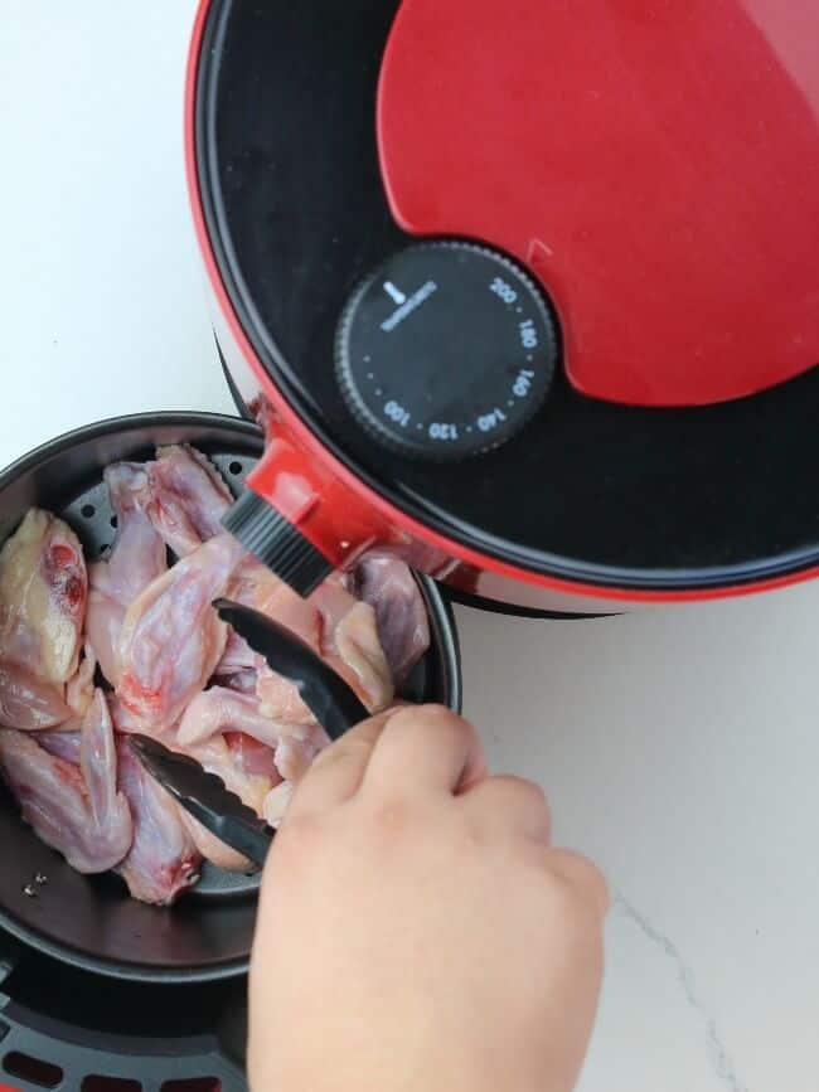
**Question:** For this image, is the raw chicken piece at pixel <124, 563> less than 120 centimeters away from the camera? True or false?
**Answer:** True

